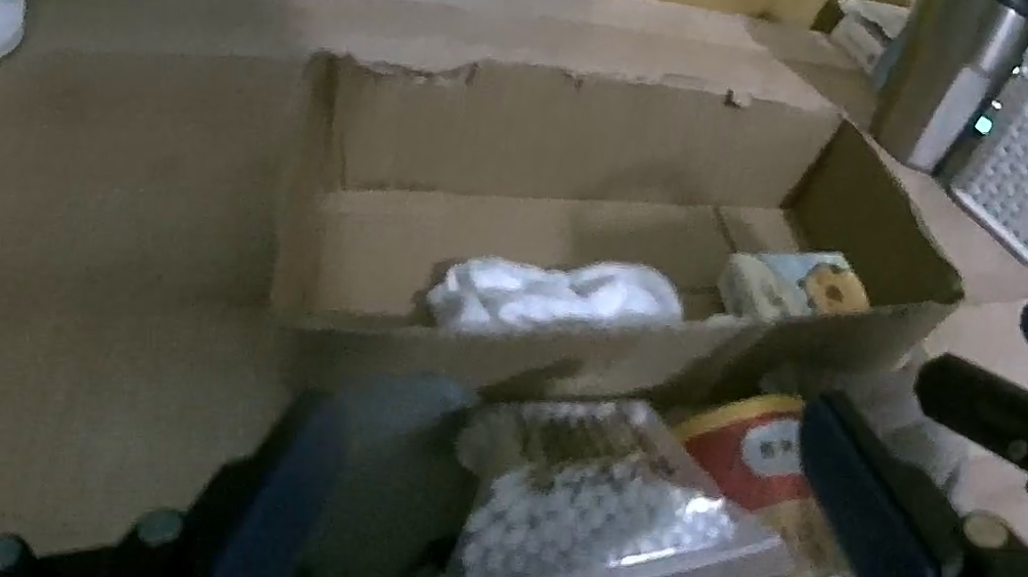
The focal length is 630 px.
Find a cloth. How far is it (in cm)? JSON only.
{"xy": [557, 293], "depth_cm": 21.3}
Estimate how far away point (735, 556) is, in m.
0.141
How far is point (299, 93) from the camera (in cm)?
21.1
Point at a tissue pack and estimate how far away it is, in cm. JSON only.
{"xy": [791, 284], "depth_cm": 25.5}
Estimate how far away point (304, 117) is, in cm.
20.8
